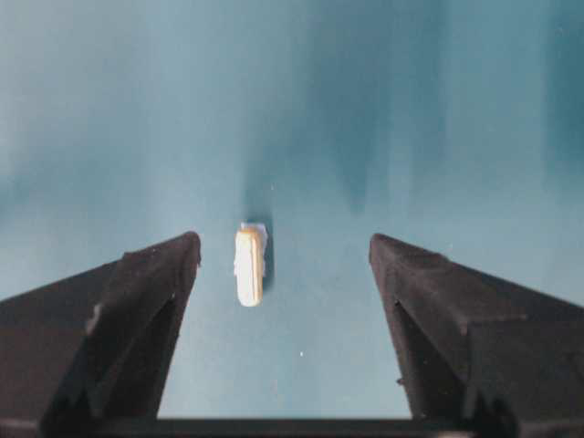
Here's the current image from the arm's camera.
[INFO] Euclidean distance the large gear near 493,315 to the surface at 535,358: No large gear in view
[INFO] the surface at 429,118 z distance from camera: 7.1 in
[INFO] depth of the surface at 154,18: 6.9 in
